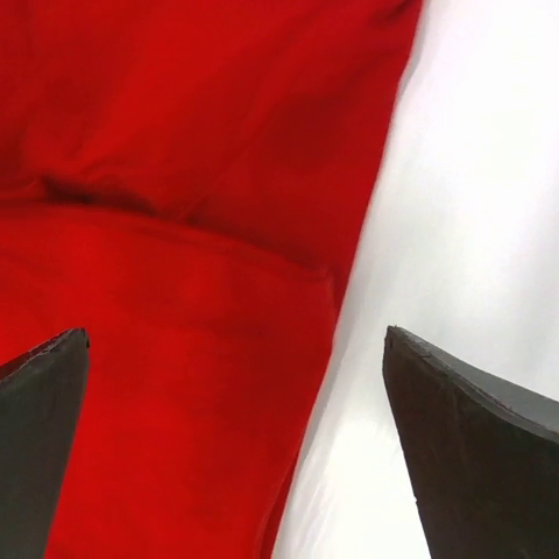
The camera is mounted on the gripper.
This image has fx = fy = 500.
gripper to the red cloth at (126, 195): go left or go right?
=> left
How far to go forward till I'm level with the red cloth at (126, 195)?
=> around 0.101 metres
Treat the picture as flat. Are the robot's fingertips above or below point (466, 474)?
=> above
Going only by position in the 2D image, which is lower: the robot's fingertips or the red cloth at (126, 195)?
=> the robot's fingertips
